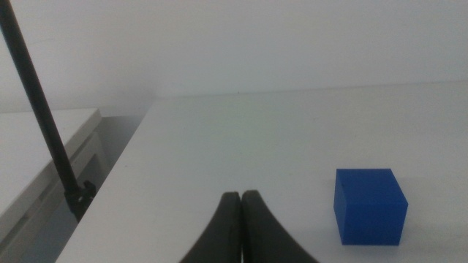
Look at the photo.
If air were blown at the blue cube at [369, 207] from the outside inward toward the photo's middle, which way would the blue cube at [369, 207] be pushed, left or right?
Left.
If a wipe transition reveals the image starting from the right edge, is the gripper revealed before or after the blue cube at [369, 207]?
After.
